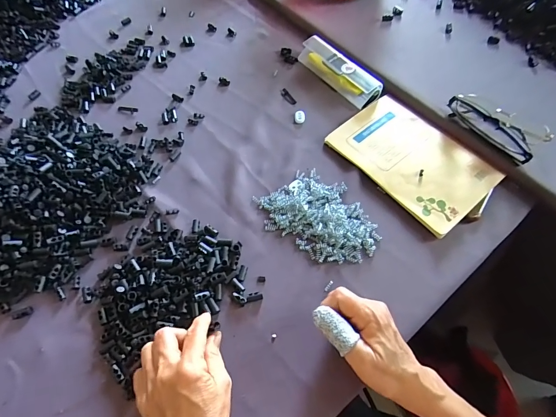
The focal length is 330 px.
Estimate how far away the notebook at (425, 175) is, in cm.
46.5
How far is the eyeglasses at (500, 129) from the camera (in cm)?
46.5
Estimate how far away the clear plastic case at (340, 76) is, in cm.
53.9
